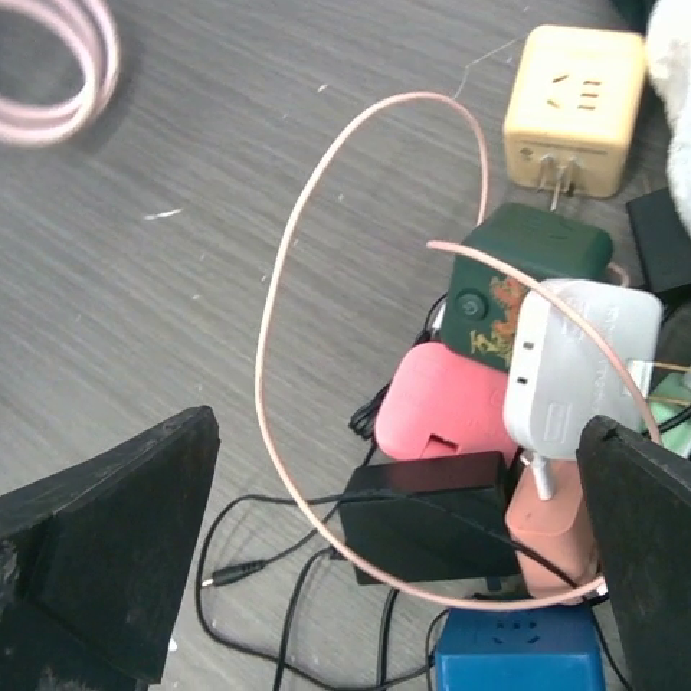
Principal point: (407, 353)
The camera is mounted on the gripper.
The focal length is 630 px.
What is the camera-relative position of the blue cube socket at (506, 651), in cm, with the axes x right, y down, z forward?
3.5, 10.6, 22.0
